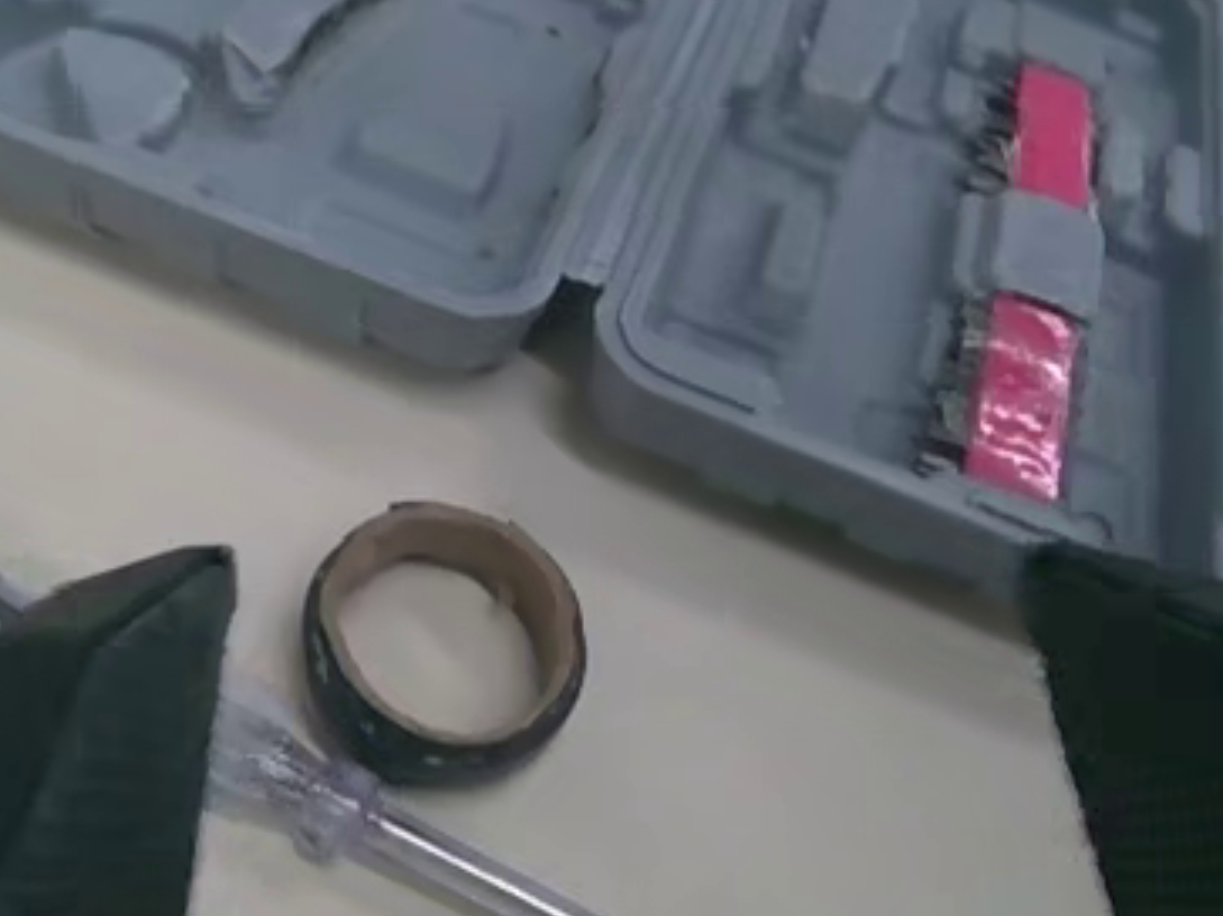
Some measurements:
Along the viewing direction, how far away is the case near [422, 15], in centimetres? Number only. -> 27
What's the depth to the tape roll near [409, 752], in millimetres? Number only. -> 182
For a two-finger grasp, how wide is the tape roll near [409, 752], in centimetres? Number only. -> 4
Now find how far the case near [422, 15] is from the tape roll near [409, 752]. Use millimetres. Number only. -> 160
